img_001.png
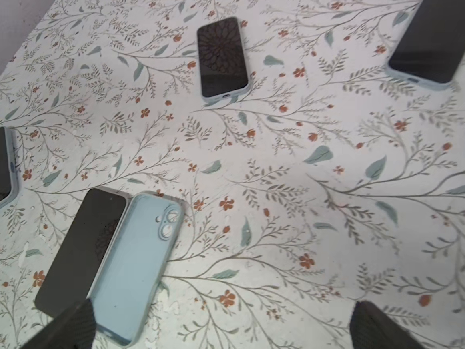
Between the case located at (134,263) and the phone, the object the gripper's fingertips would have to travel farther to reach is the phone.
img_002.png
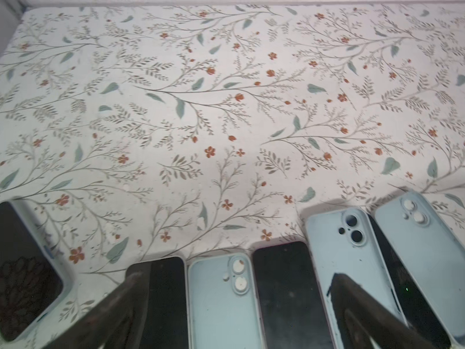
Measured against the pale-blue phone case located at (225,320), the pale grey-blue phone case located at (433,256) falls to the right in the image.
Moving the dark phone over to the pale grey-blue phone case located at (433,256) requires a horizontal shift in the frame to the right.
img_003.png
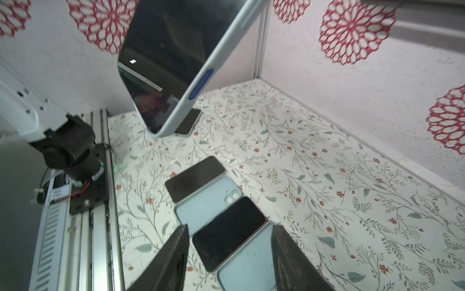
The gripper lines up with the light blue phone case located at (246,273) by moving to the right.
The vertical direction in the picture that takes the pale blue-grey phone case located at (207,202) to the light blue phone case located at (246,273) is down.
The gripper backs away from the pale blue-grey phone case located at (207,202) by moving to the right.
